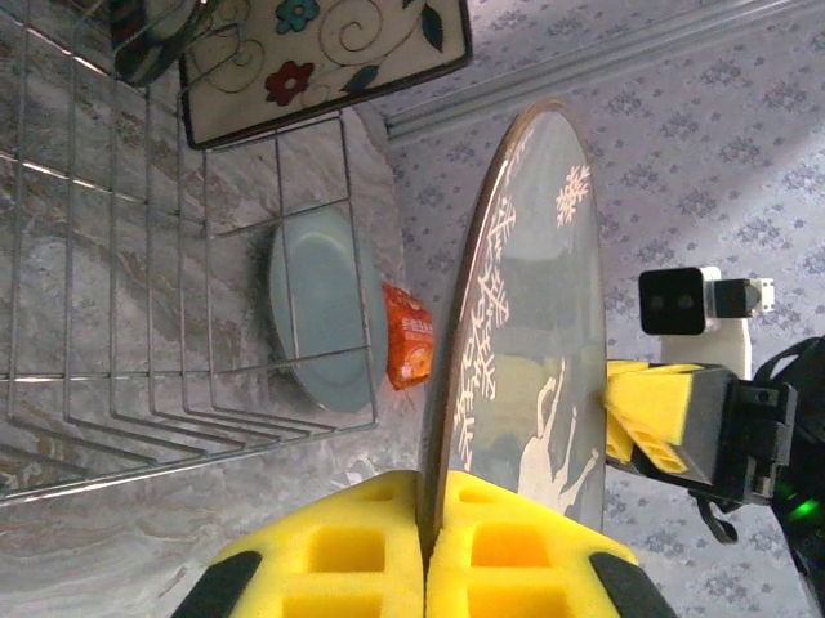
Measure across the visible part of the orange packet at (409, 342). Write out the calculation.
True size ≈ 12.3 cm
Edges: (407, 294), (412, 385)
Size in pixels = √((412 - 407)² + (385 - 294)²) = 91 px
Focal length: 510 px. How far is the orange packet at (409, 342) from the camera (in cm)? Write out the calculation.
Distance = focal length × true size / size in pixels = 510 × 12.3 / 91 = 68.9 cm
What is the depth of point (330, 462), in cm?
50.5
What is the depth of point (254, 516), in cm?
39.6
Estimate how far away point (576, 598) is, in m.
0.054
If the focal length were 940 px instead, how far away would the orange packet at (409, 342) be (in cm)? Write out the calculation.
Distance = focal length × true size / size in pixels = 940 × 12.3 / 91 = 127.1 cm
